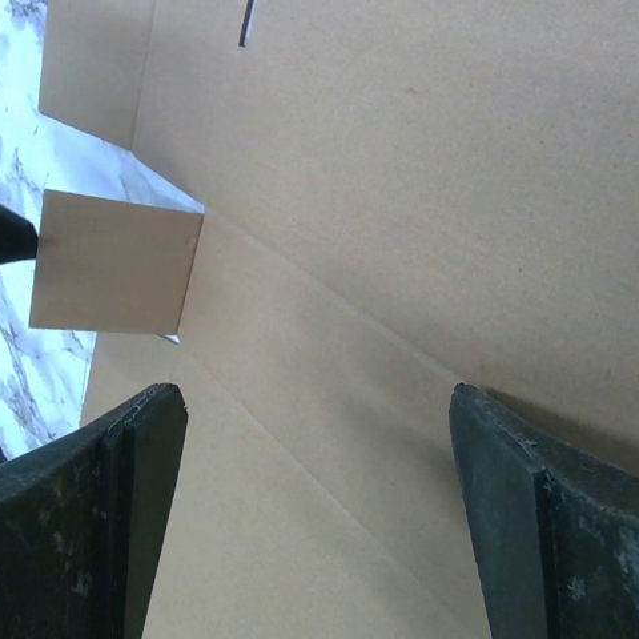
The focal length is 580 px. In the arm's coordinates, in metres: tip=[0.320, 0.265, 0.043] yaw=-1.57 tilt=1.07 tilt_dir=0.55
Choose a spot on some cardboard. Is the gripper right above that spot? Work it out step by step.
Cardboard: pixel (550, 199)
Spot straight below the gripper: (388, 384)
Offset right in the image ≈ 0.050 m
Offset up in the image ≈ 0.047 m
Image right, in the arm's axes = (cos(yaw), sin(yaw)) = (cos(-1.57), sin(-1.57)) = (0.001, -1.000)
Image up, in the arm's axes = (-sin(yaw), cos(yaw)) = (1.000, 0.001)
Move = offset right × image right + offset up × image up = 0.050 × (0.001, -1.000) + 0.047 × (1.000, 0.001) = (0.047, -0.050) m
New position = tip + move = (0.320, 0.265) + (0.047, -0.050) = (0.367, 0.215) m
Distance to move = √(0.047² + (-0.050)²) = 0.069 m
Lined up (within 0.02 m)? 0.069 ≥ 0.02, so no
